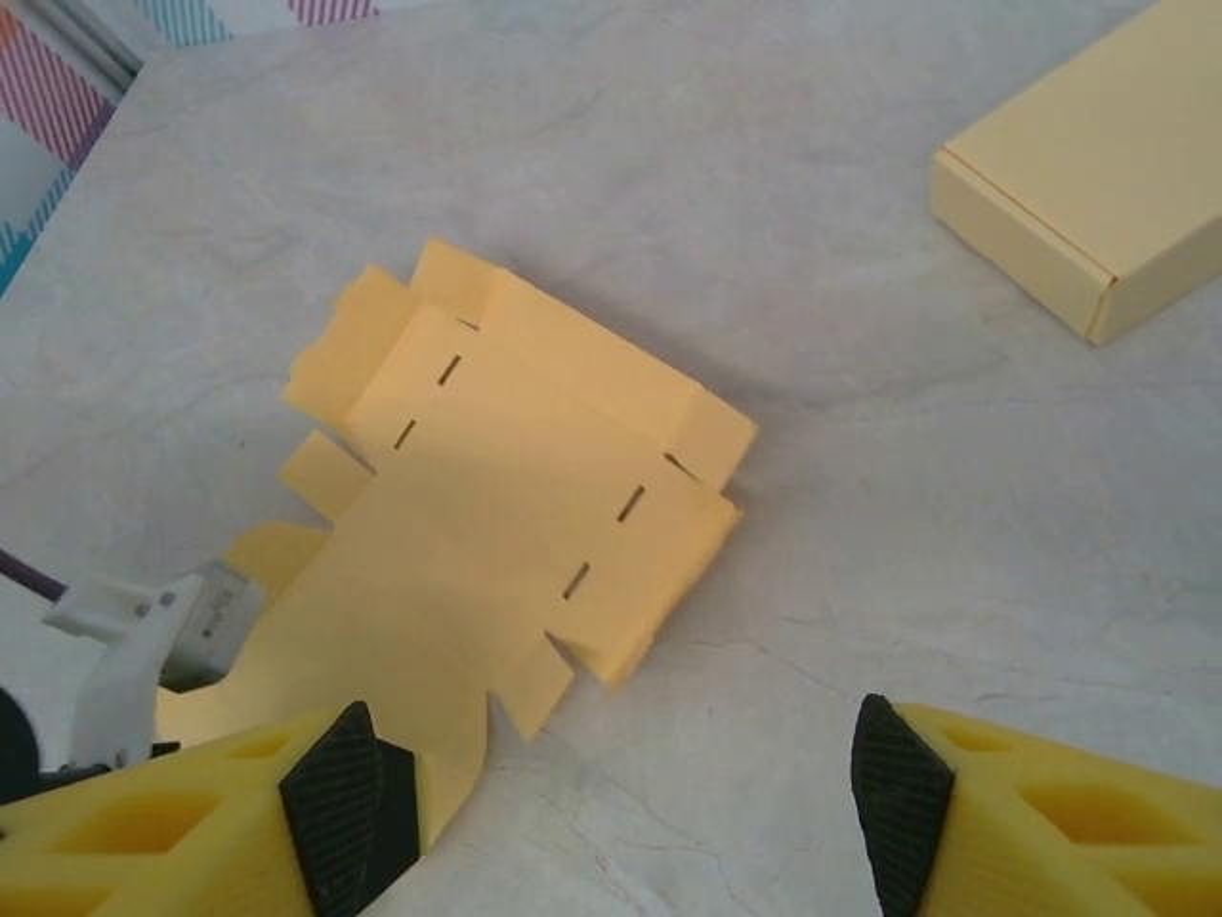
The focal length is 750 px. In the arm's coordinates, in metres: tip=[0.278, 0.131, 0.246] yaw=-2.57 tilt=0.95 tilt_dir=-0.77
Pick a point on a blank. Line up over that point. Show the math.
Blank: pixel (516, 497)
Where the gripper would land: (800, 801)
Gap right in the image ≈ -0.126 m
Gap up in the image ≈ 0.145 m
Image right, in the arm's axes = (cos(yaw), sin(yaw)) = (cos(-2.57), sin(-2.57)) = (-0.841, -0.541)
Image up, in the arm's axes = (-sin(yaw), cos(yaw)) = (0.541, -0.841)
Move = gap right × image right + gap up × image up = -0.126 × (-0.841, -0.541) + 0.145 × (0.541, -0.841) = (0.184, -0.054) m
Goal = tip + move = (0.278, 0.131) + (0.184, -0.054) = (0.462, 0.077) m
Distance to move = √(0.184² + (-0.054)²) = 0.192 m
Lined up already (within 0.02 m)? 0.192 ≥ 0.02, so no
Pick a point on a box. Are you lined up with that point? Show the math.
Box: pixel (1098, 182)
Where the gripper would land: (800, 801)
Gap right in the image ≈ 0.155 m
Gap up in the image ≈ 0.231 m
Image right, in the arm's axes = (cos(yaw), sin(yaw)) = (cos(-2.57), sin(-2.57)) = (-0.841, -0.541)
Image up, in the arm's axes = (-sin(yaw), cos(yaw)) = (0.541, -0.841)
Move = gap right × image right + gap up × image up = 0.155 × (-0.841, -0.541) + 0.231 × (0.541, -0.841) = (-0.005, -0.278) m
Goal = tip + move = (0.278, 0.131) + (-0.005, -0.278) = (0.273, -0.147) m
Distance to move = √((-0.005)² + (-0.278)²) = 0.278 m
Lined up (within 0.02 m)? 0.278 ≥ 0.02, so no
